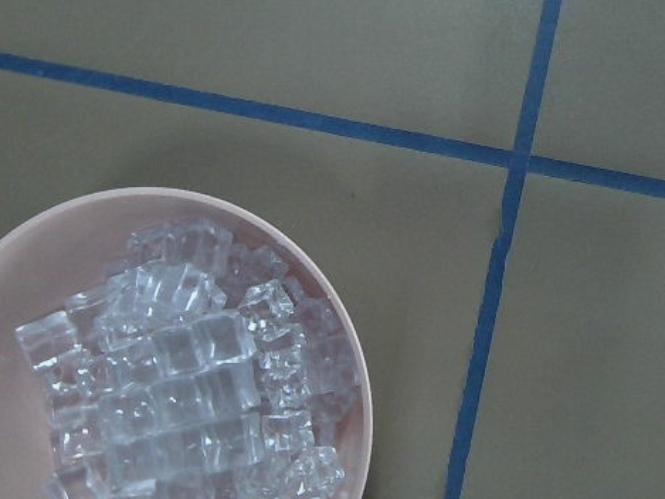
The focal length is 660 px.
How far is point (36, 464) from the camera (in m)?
0.332
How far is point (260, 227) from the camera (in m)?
0.283
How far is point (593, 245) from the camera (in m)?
0.369
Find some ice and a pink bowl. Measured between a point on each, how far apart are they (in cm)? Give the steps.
Ice: at (44, 338), depth ≈ 32.9 cm
Pink bowl: at (56, 253), depth ≈ 31.1 cm
Difference across the image ≈ 4.6 cm
Depth difference = 32.9 - 31.1 = 1.8 cm
Total distance = √(difference across the image² + depth difference²) = √(4.6² + 1.8²) = 4.9 cm
